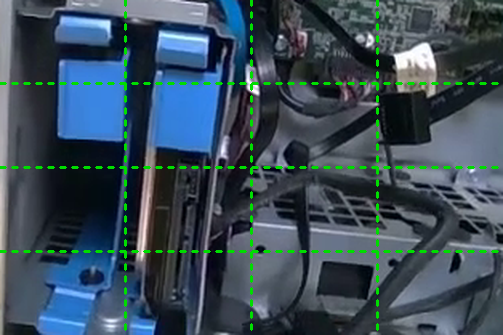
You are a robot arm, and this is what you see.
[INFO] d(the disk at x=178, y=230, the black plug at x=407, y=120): 9cm.
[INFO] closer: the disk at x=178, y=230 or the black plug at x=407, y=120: The black plug.
